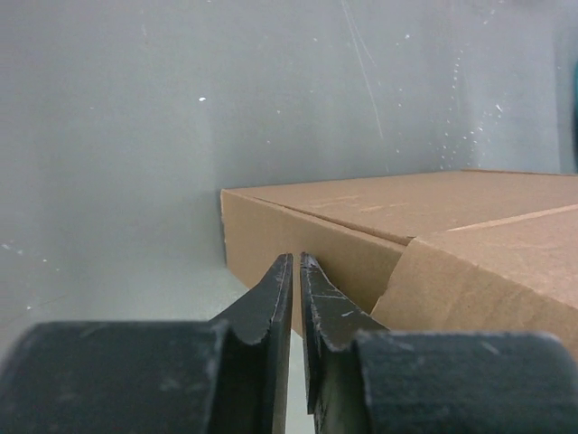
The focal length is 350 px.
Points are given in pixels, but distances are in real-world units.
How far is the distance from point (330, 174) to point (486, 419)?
0.290 m

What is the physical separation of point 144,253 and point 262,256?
9.3cm

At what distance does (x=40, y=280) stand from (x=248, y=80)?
20.1 centimetres

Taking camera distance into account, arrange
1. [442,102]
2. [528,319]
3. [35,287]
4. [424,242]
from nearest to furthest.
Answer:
[528,319]
[424,242]
[35,287]
[442,102]

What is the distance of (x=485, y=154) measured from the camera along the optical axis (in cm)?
41.9

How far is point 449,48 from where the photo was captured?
39.8 centimetres

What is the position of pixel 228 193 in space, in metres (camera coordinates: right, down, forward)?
(-0.044, -0.016, 0.242)

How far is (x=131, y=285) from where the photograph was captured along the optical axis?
235 millimetres

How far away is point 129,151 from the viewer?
238 millimetres

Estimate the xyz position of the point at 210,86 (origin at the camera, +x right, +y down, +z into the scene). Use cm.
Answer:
(-6.3, -10.0, 26.7)

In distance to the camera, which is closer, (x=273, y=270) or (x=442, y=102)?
(x=273, y=270)

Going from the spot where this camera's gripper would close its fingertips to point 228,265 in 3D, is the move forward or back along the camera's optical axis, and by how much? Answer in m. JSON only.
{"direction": "forward", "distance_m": 0.110}

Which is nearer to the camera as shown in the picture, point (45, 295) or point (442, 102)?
point (45, 295)

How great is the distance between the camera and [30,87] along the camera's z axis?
21.4 centimetres

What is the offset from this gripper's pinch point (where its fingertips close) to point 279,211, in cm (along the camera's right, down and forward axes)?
(-0.8, -2.2, 2.6)

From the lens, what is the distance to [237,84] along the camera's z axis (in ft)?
0.909

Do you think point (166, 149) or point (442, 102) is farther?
point (442, 102)

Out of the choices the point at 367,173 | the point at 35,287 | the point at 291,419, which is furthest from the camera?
the point at 367,173

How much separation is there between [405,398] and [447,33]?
46.1 centimetres

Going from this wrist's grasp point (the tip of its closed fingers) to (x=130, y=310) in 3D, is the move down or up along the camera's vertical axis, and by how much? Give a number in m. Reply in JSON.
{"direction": "down", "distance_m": 0.043}

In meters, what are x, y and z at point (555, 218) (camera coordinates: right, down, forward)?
(0.109, 0.000, 0.145)

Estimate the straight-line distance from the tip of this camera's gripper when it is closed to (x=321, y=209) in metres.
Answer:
0.032

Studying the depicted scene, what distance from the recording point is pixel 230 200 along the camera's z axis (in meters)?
0.240

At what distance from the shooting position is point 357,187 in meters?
0.246

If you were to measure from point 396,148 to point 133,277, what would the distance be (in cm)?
26.3

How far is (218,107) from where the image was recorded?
269 millimetres
